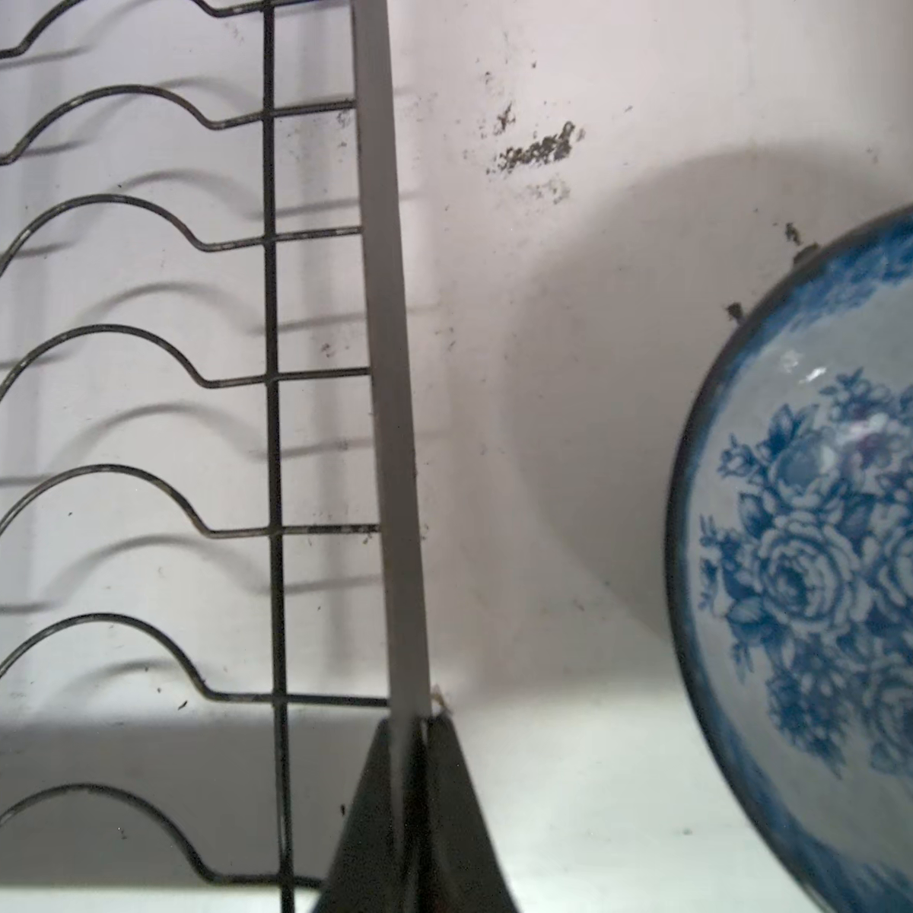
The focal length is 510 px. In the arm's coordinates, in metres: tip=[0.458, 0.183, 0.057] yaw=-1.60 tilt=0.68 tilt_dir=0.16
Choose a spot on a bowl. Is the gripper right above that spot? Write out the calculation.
Bowl: at (905, 537)
Spot straight below the gripper: (432, 686)
Gap right in the picture ≈ 0.113 m
Gap up in the picture ≈ 0.034 m
Picture right, in the arm's axes = (cos(yaw), sin(yaw)) = (cos(-1.60), sin(-1.60)) = (-0.029, -1.000)
Picture up, in the arm's axes = (-sin(yaw), cos(yaw)) = (1.000, -0.029)
Move = gap right × picture right + gap up × picture up = 0.113 × (-0.029, -1.000) + 0.034 × (1.000, -0.029) = (0.031, -0.114) m
New position = tip + move = (0.458, 0.183) + (0.031, -0.114) = (0.489, 0.069) m
Distance to move = √(0.031² + (-0.114)²) = 0.118 m
Lined up (within 0.02 m)? 0.118 ≥ 0.02, so no
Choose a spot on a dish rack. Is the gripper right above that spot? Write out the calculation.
Dish rack: at (271, 242)
Spot straight below the gripper: (432, 686)
Gap right in the picture ≈ -0.045 m
Gap up in the picture ≈ 0.119 m
Picture right, in the arm's axes = (cos(yaw), sin(yaw)) = (cos(-1.60), sin(-1.60)) = (-0.029, -1.000)
Picture up, in the arm's axes = (-sin(yaw), cos(yaw)) = (1.000, -0.029)
Move = gap right × picture right + gap up × picture up = -0.045 × (-0.029, -1.000) + 0.119 × (1.000, -0.029) = (0.120, 0.042) m
New position = tip + move = (0.458, 0.183) + (0.120, 0.042) = (0.578, 0.225) m
Distance to move = √(0.120² + 0.042²) = 0.127 m
Lined up (within 0.02 m)? 0.127 ≥ 0.02, so no
